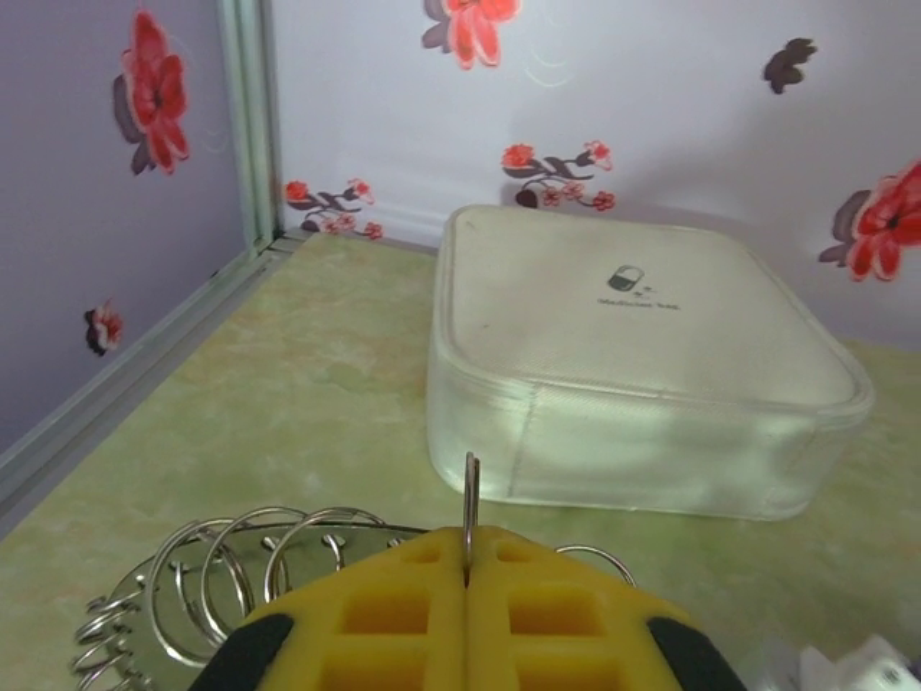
Give the horizontal direction the zipped case near [632, 359] has to move in to be centred in the image.
left
Quick one: the zipped case near [632, 359] narrower than 500 mm? Return a boolean.
true
